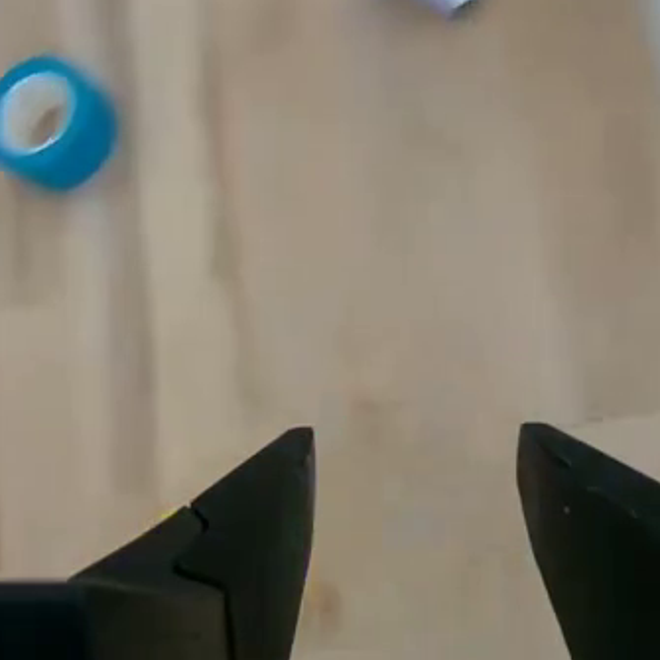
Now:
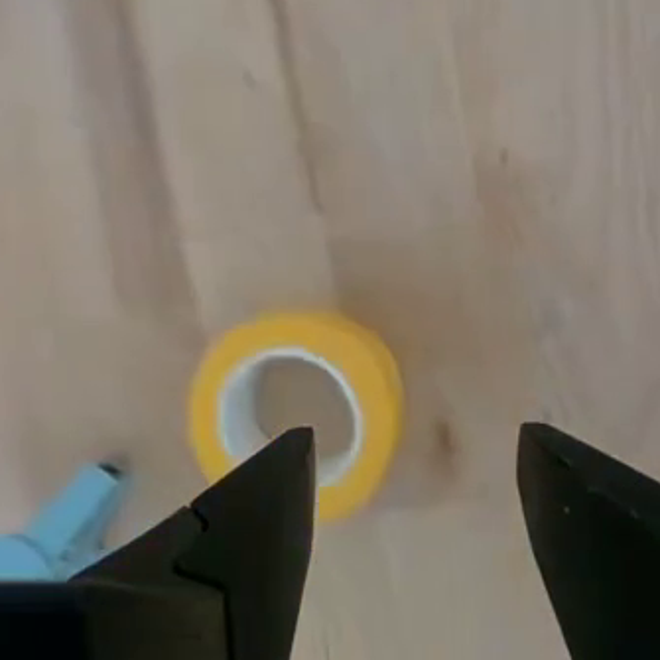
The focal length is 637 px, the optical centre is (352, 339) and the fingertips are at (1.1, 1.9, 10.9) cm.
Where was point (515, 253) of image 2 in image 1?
[381, 461]
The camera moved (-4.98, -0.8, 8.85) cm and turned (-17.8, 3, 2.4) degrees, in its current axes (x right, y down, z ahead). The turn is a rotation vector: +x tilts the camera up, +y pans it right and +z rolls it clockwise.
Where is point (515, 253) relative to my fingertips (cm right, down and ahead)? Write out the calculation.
In image 1: (381, 461)
Lens distortion: small
Without the rotation = (381, 461) rotated by (17.8, -3, -2.4) degrees = (348, 261)
Parallax in x = 348 − 515 = -167 px
Pixels from centre = 348 − 352 = -4 px
Depth = (focal length × move right − pixels from centre × move ahead) / parallax = (637 × (-4.98) − (-4) × 8.85) / (-167) = (-3172.26 − (-35.4)) / (-167) = -3136.86 / (-167) = 18.8 cm
Right of the camera = (x − centre x) × depth / focal length = (515 − 352) × 18.8 / 637 = 4.8 cm
Down from the camera = (y − centre y) × depth / focal length = (253 − 339) × 18.8 / 637 = -2.5 cm
From the fingertips = (right, down, depth) − fingertips = (4.8, -2.5, 18.8) − (1.1, 1.9, 10.9) = (3.7, -4.4, 7.9) cm
Between the fingers? no
